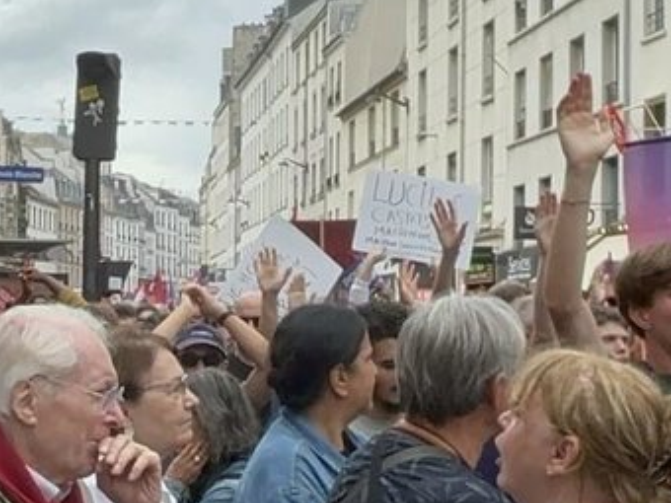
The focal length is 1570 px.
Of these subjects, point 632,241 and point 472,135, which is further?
point 472,135

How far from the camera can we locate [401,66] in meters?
48.4

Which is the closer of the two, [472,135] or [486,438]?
[486,438]

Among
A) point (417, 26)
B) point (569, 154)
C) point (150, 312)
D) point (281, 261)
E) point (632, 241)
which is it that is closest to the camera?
point (569, 154)

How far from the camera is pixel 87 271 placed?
8.91m

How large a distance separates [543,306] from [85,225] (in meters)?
4.37

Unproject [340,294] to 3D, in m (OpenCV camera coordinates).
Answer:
(0.02, 0.28, 10.00)

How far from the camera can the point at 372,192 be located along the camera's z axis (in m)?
9.31

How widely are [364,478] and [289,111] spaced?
67.7 meters

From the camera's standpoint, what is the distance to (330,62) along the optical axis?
60573 mm

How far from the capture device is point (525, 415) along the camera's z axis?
303cm

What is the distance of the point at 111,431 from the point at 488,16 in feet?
123

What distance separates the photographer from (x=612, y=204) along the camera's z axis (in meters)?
31.4

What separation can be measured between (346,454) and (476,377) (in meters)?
0.87

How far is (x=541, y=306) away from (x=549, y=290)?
0.24 meters

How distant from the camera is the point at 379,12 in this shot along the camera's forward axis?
5237cm

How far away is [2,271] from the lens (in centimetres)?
1692

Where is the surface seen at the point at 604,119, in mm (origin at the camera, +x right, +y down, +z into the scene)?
(859, -426, 5194)

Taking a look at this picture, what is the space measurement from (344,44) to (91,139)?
49430mm

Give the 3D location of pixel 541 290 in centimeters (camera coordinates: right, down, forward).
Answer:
(63, 12, 495)

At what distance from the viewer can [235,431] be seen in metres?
5.68

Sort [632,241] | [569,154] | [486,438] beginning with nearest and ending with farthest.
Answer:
[486,438], [569,154], [632,241]

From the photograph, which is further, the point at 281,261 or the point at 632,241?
the point at 281,261
